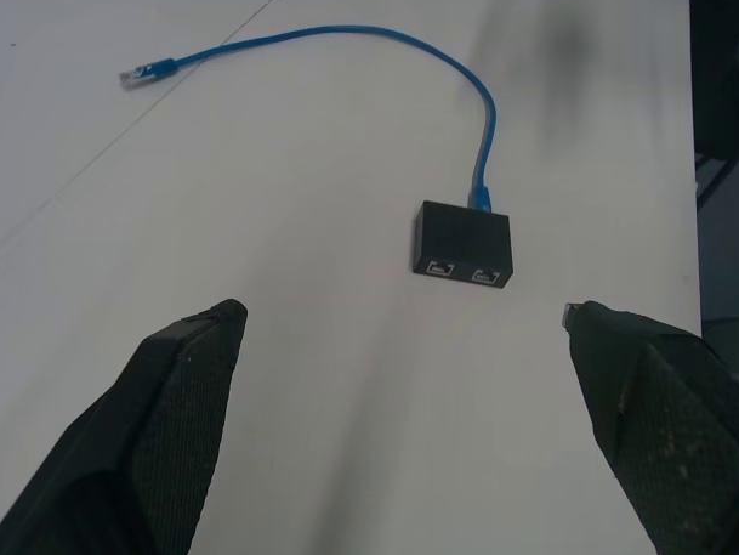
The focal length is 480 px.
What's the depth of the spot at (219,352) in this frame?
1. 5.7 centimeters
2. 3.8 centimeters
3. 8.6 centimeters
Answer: 3. 8.6 centimeters
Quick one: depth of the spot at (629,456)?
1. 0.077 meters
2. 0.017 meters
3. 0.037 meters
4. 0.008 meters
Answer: 1. 0.077 meters
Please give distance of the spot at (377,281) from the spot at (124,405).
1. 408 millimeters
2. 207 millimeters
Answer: 2. 207 millimeters
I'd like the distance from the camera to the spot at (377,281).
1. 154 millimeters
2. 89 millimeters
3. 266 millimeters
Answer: 3. 266 millimeters
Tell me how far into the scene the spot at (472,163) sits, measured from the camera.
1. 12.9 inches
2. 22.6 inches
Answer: 1. 12.9 inches
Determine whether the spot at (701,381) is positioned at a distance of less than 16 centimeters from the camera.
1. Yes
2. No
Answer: 1. Yes
